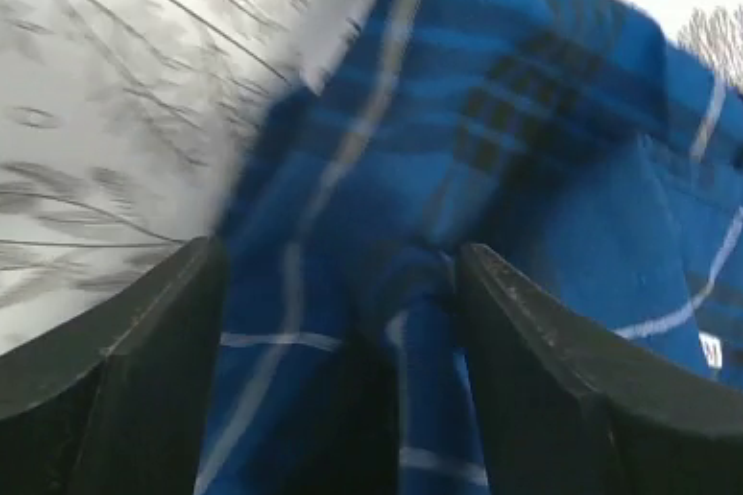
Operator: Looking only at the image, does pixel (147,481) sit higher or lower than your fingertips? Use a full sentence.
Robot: Pixel (147,481) is lower in the image.
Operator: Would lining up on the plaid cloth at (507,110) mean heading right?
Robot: yes
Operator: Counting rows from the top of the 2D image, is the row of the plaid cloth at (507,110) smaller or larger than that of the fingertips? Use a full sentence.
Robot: The row number is smaller for the plaid cloth at (507,110).
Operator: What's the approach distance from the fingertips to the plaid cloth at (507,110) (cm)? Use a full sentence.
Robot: Along where the gripper points, the separation between its tips and the plaid cloth at (507,110) is 4.0 centimeters.
